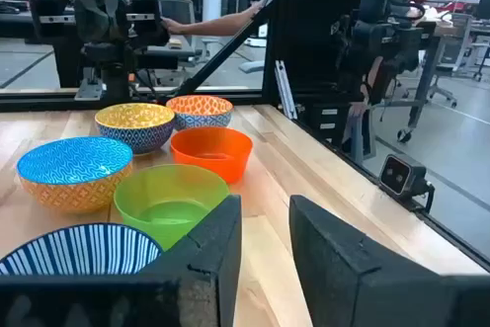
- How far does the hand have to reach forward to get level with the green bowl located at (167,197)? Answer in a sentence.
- The remaining forward travel before the fingers are even with the green bowl located at (167,197) is 10.0 inches.
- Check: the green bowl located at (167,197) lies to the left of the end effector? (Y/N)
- Y
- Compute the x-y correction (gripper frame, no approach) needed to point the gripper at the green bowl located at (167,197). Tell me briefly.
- It's 3.8 inches to the left and 5.1 inches down.
